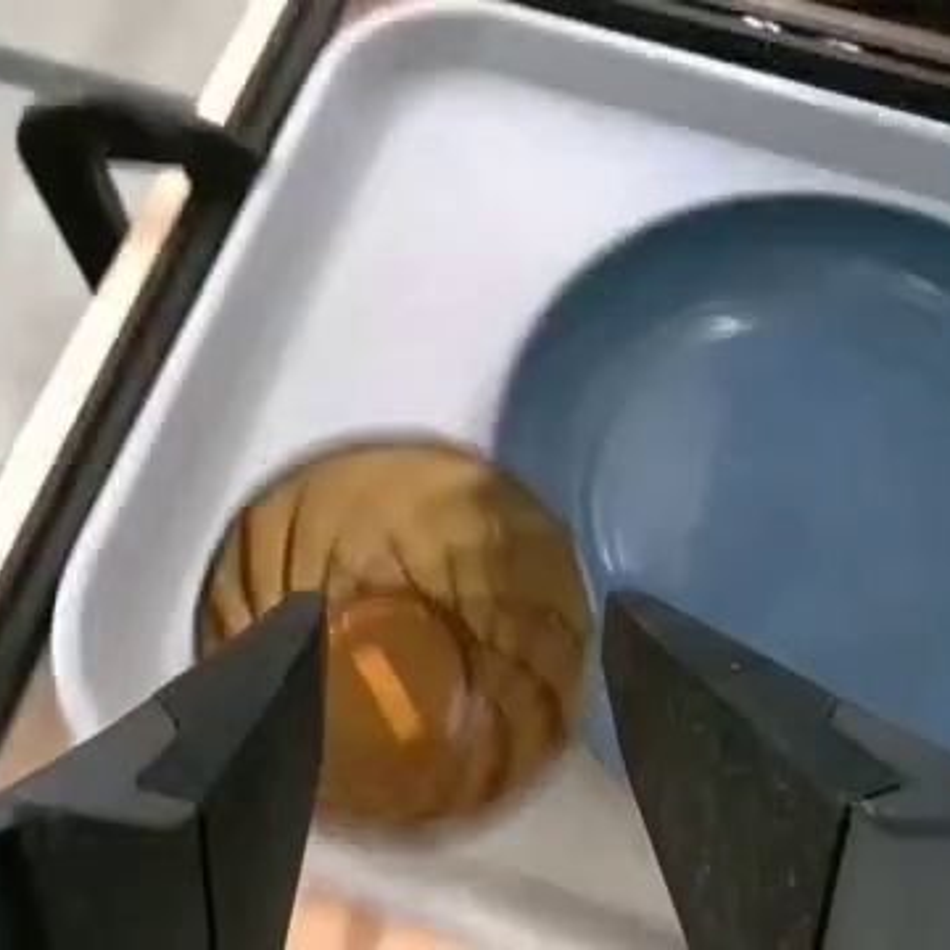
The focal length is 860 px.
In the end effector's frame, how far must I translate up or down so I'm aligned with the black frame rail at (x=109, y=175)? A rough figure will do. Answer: The gripper should go 5 cm up.
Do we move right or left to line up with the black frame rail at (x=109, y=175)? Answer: I'm going with left.
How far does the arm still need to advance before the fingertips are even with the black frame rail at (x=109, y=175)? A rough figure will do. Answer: 28 cm.
